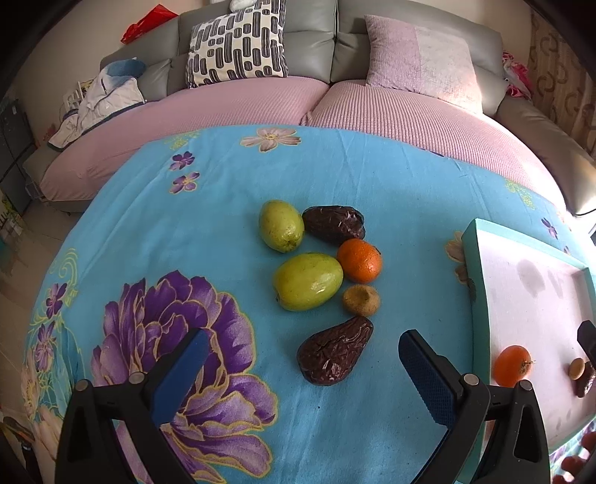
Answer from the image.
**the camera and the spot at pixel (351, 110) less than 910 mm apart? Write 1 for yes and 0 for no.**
1

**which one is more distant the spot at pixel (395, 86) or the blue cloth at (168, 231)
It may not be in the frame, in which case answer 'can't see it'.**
I'd go with the spot at pixel (395, 86).

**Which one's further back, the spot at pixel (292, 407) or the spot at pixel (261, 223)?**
The spot at pixel (261, 223) is further.

